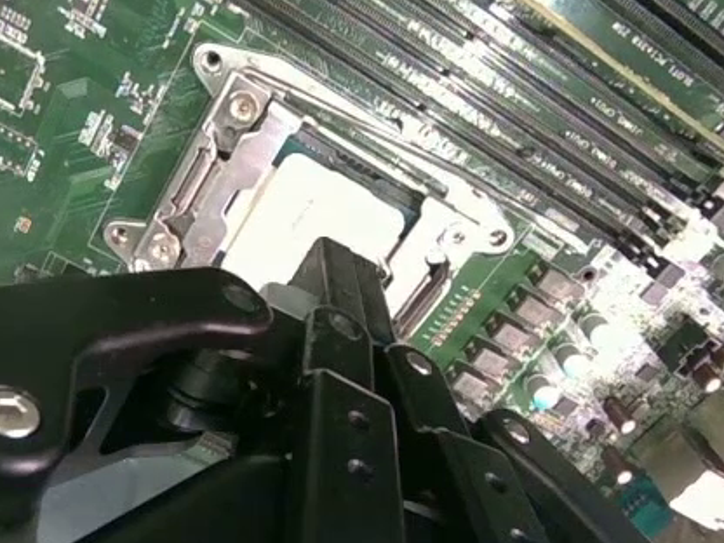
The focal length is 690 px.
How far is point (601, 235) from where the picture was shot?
211mm

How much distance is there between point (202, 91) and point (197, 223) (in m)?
0.04

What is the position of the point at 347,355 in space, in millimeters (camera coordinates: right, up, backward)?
(-3, -14, -117)

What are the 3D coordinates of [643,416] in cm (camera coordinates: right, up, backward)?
(9.6, -5.0, -24.5)

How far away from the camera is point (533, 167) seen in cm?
20.0

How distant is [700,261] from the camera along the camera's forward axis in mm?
221

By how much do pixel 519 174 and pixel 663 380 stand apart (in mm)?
93

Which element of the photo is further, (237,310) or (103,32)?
(103,32)

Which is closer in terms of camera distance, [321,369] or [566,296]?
[321,369]

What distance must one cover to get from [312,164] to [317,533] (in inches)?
5.02

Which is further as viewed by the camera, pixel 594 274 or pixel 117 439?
pixel 594 274

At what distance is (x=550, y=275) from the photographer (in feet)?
0.69

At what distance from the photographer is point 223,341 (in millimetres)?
106

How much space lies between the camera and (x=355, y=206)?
0.19 m

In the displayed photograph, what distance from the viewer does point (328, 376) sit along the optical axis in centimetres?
10.1

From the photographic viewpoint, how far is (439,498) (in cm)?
9.7

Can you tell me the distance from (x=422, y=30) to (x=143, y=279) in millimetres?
110

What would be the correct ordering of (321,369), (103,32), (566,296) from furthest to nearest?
(566,296)
(103,32)
(321,369)

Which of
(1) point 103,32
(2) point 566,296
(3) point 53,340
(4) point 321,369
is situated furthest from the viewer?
(2) point 566,296

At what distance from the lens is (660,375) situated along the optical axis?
0.781 ft

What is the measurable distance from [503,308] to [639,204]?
4.8 centimetres

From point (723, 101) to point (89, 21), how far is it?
6.66 inches

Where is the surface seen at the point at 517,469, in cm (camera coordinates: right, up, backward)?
(2.6, -3.3, -11.5)
